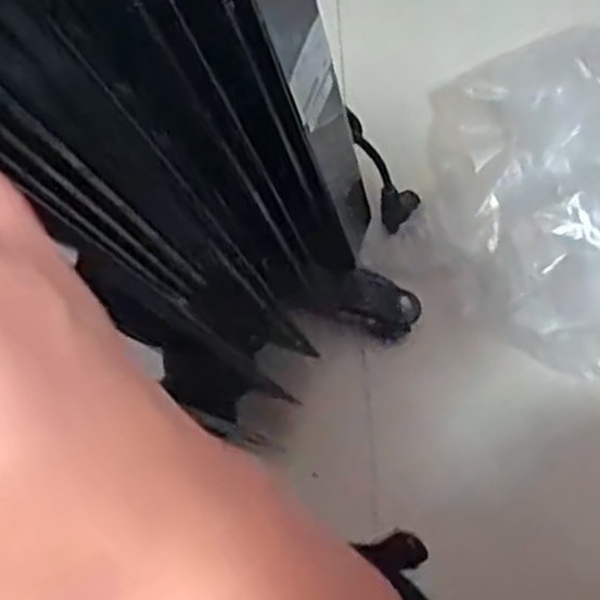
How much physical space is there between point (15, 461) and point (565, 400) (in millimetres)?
608

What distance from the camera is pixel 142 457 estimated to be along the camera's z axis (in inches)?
6.44

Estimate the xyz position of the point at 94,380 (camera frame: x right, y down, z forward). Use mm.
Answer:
(-37, 14, 158)

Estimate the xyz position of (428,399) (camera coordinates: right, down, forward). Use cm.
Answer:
(11.3, 8.7, 72.5)

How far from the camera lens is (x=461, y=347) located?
2.315 ft

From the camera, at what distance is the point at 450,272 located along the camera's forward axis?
67.9 centimetres

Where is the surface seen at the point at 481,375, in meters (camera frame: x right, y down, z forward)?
(0.156, 0.065, 0.707)

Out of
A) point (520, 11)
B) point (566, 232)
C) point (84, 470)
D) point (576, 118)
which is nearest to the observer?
point (84, 470)

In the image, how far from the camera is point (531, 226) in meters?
0.612

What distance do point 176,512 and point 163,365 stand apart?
50.0 centimetres

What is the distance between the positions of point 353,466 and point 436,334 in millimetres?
135

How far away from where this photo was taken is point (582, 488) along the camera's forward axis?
0.707m

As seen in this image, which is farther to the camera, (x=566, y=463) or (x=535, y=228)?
(x=566, y=463)

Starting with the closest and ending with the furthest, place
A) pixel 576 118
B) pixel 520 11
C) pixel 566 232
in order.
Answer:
pixel 566 232
pixel 576 118
pixel 520 11

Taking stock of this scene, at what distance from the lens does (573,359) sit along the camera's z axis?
2.182 feet

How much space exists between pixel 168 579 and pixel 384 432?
0.582m

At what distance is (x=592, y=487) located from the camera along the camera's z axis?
703mm

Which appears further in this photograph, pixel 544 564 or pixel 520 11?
pixel 520 11

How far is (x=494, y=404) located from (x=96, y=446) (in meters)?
0.597

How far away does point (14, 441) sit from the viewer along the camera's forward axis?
0.141 metres

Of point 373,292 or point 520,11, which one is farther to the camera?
point 520,11

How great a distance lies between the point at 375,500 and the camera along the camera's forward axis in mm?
731

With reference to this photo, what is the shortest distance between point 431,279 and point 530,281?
10.3 centimetres
